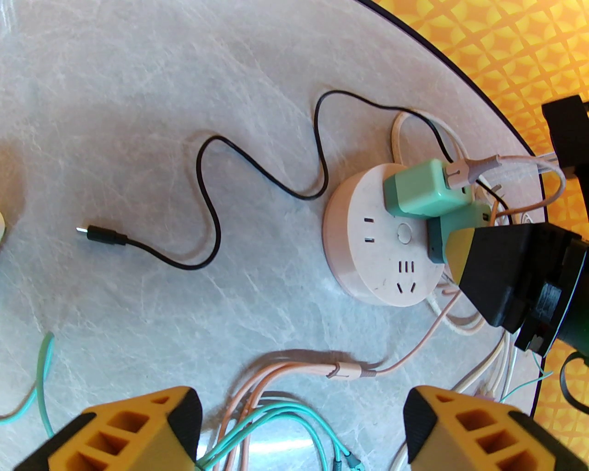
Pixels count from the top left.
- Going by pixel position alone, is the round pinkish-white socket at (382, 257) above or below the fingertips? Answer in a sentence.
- In the 2D image, the round pinkish-white socket at (382, 257) is above the fingertips.
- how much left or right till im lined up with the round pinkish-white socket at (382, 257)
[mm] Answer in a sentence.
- The lateral move that lines the hand up with the round pinkish-white socket at (382, 257) is 65 millimetres to the right.
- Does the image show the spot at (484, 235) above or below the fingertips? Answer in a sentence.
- The spot at (484, 235) appears above the fingertips in the image.
